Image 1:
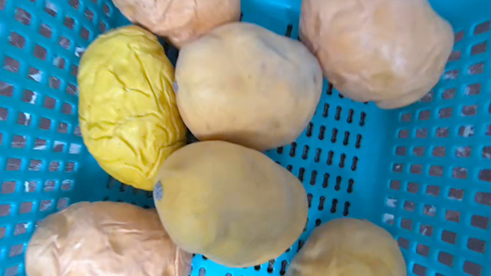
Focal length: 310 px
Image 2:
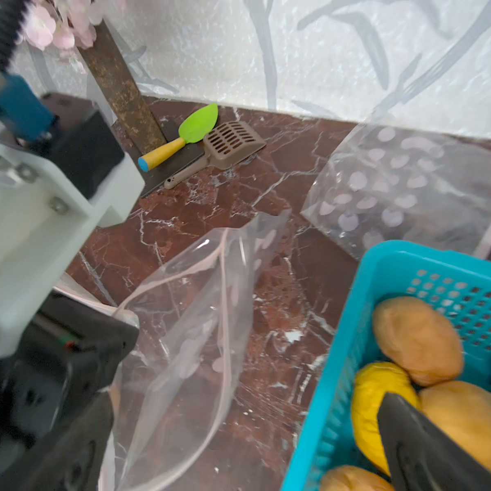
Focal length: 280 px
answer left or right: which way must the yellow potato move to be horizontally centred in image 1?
right

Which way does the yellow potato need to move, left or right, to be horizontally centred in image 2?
left

